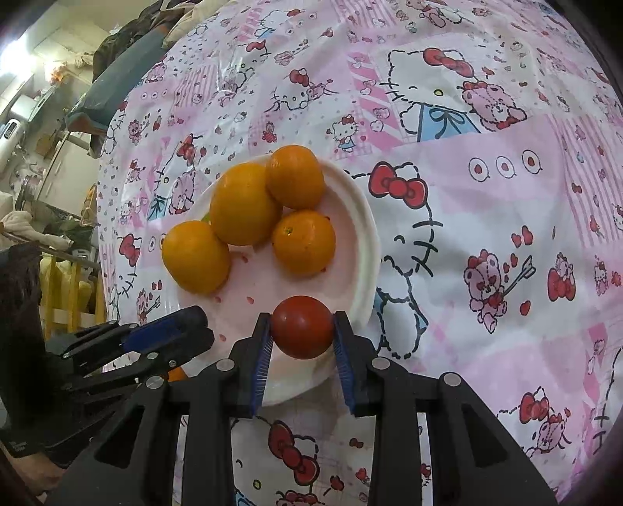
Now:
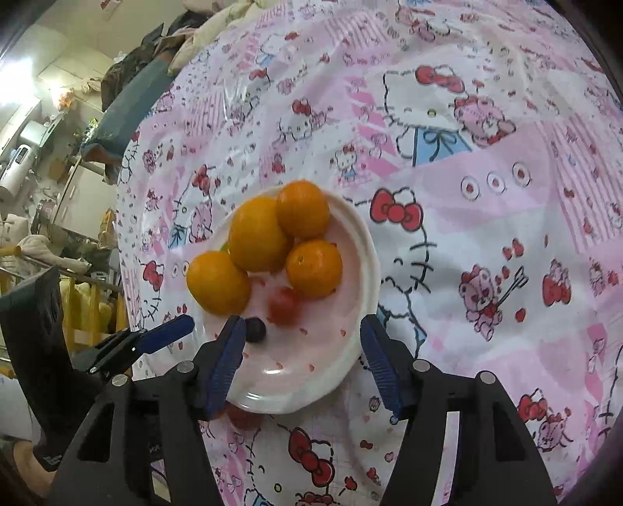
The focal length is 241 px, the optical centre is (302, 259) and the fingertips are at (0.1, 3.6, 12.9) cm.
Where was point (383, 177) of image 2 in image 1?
[384, 150]
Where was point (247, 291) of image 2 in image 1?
[227, 267]
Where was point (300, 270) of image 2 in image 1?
[289, 243]
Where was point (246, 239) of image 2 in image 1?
[229, 208]
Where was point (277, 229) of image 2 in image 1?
[264, 197]
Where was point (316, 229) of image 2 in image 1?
[309, 199]
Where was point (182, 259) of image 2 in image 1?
[160, 231]
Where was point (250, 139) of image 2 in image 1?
[241, 108]
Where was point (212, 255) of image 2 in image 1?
[191, 225]
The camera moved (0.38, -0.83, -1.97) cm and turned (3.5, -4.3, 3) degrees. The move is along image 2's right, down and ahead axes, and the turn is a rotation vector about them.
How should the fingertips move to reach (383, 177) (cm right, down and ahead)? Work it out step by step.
In image 1: (384, 150)
Lens distortion: too large to triangulate
Estimated depth ≈ 17.7 cm
Right of the camera ≈ 6.5 cm
Down from the camera ≈ -6.6 cm
From the fingertips = (right, down, depth) - fingertips = (6.5, -6.6, 17.7) - (0.1, 3.6, 12.9) = (6.4, -10.2, 4.8) cm
Between the fingers? no
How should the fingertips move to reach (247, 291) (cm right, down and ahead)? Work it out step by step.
In image 1: (227, 267)
Lens distortion: small
Corrected for the turn = (227, 267) rotated by (-3.5, 4.3, -3) degrees = (247, 285)
Shift in y = 285 - 291 = -6 px, too small to triangulate
Estimated depth ≈ 21.4 cm
Right of the camera = (x - centre x) × depth / focal length = (247 - 302) × 21.4 / 241 = -4.9 cm
Down from the camera = (y - centre y) × depth / focal length = (291 - 259) × 21.4 / 241 = 2.8 cm
From the fingertips = (right, down, depth) - fingertips = (-4.9, 2.8, 21.4) - (0.1, 3.6, 12.9) = (-5.0, -0.8, 8.5) cm
Between the fingers? no
